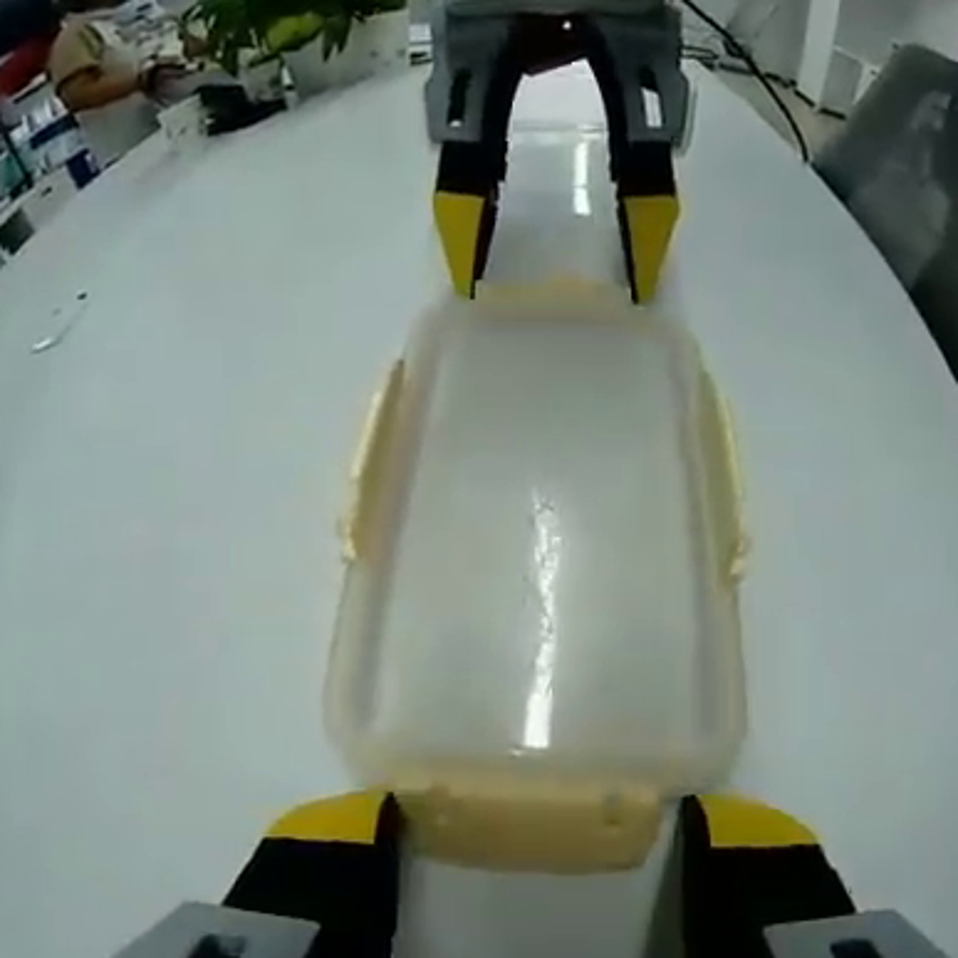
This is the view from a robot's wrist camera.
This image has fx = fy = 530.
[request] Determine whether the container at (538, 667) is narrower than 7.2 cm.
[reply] No
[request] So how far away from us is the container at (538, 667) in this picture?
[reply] It's 13.8 cm away.
